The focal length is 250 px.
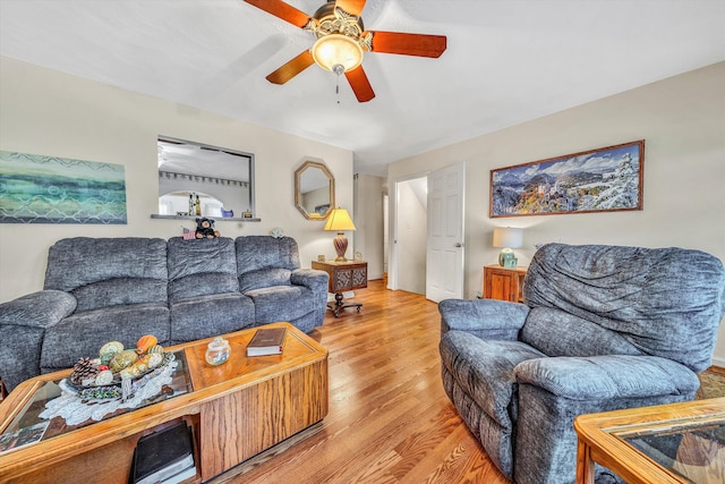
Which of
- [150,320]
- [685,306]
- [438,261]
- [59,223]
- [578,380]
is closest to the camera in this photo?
[578,380]

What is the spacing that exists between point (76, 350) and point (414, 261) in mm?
4075

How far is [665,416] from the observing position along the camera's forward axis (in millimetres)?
685

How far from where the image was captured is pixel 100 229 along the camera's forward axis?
2279 millimetres

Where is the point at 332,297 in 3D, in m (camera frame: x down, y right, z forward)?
(0.87, -0.47, 3.84)

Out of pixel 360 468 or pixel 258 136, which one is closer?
pixel 360 468

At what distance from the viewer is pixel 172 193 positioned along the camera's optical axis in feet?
8.66

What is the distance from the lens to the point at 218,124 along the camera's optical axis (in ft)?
9.30

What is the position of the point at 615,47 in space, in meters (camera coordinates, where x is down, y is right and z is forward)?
(-1.40, 1.82, 1.76)

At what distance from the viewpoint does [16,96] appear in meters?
1.96

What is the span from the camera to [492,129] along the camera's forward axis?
315cm

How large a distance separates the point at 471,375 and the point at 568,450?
14.7 inches

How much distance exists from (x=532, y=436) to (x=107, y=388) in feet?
5.36

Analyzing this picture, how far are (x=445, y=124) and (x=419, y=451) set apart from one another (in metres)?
3.15

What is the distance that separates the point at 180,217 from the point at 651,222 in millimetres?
4539

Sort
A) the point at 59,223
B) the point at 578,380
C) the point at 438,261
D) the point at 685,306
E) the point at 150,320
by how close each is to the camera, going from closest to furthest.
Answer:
the point at 578,380, the point at 685,306, the point at 150,320, the point at 59,223, the point at 438,261

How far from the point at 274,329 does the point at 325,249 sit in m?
2.37

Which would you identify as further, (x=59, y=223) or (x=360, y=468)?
(x=59, y=223)

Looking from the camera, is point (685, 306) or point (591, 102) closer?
point (685, 306)

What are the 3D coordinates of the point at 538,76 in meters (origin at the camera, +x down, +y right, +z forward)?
(-1.41, 1.51, 2.10)

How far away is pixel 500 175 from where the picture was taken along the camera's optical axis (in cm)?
311

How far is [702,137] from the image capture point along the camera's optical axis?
1958mm

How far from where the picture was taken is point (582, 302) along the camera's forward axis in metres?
1.31
